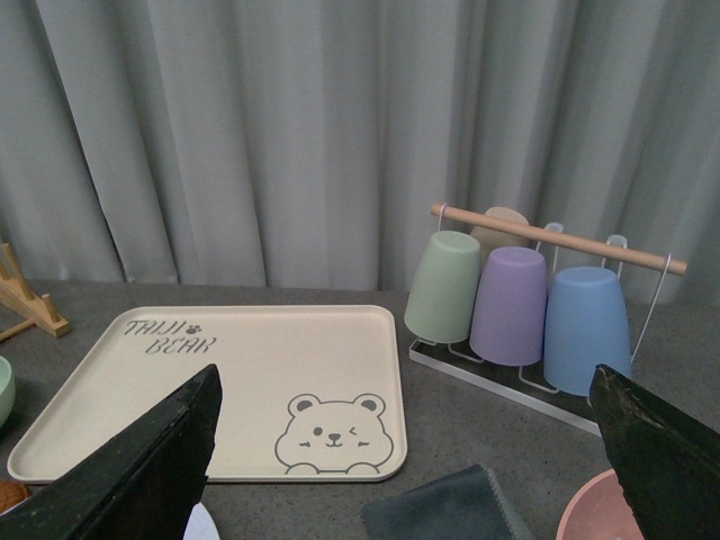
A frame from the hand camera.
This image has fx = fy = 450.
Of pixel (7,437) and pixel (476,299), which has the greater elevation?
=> pixel (476,299)
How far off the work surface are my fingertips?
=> 29.2 centimeters
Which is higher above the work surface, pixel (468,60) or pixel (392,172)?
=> pixel (468,60)
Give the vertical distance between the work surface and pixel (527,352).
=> 7.6 centimeters
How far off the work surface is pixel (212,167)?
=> 19.4 centimeters
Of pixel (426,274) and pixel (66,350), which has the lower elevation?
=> pixel (66,350)
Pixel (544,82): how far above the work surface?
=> 29.5 centimeters
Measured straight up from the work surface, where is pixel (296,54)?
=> 32.8 centimeters
